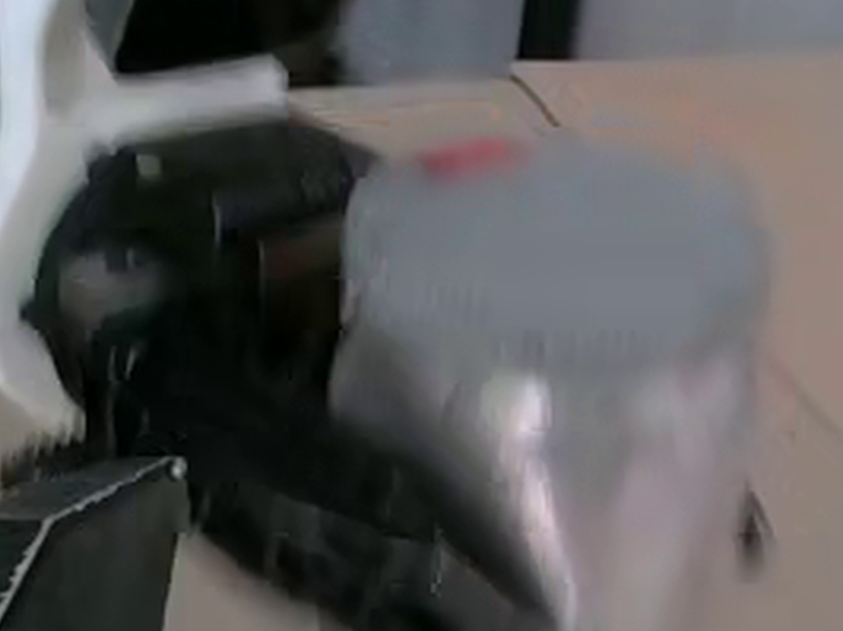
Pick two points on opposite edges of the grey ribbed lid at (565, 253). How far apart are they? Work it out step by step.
Actual size: about 4.7 cm
Opposite edges: (347, 253), (768, 253)
Size in pixels = 768 - 347 = 421 px
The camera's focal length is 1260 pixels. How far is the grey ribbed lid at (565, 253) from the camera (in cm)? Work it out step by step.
Distance from the camera = focal length * actual size / size in pixels = 1260 * 4.7 / 421 = 14.1 cm
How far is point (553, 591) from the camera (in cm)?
12.6
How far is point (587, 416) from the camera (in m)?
0.12
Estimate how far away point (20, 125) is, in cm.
17.6
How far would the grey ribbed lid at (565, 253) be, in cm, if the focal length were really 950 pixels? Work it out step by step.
Distance from the camera = focal length * actual size / size in pixels = 950 * 4.7 / 421 = 10.6 cm
